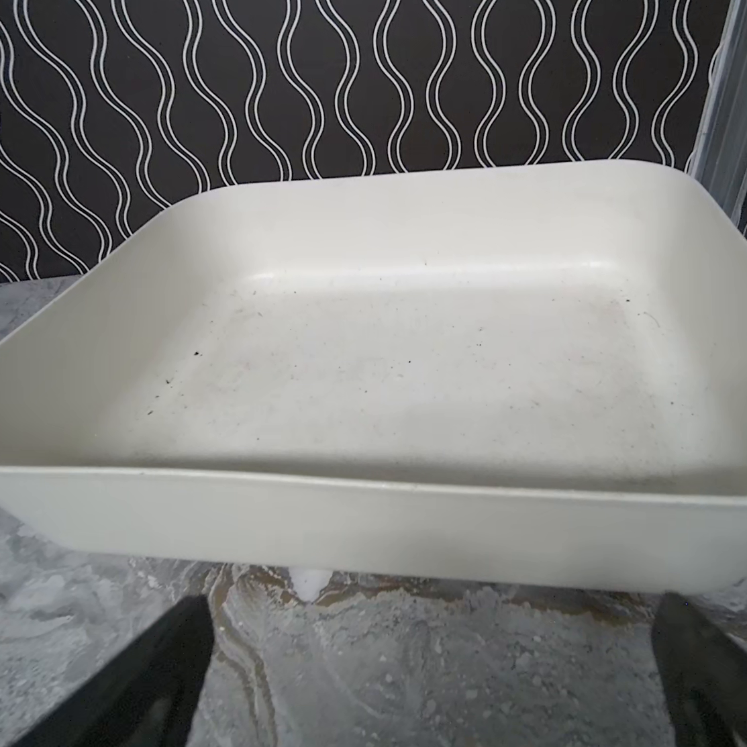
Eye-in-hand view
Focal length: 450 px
- Give the horizontal offset in the image from the fingertips to the cream plastic bin at column 504, row 372. No need to be exact. Tell me briefly.
- About 49 mm right.
- tcp to the cream plastic bin at column 504, row 372 along the approach axis, how far
No need to be exact. Tell me briefly.
- That'd be 189 mm.
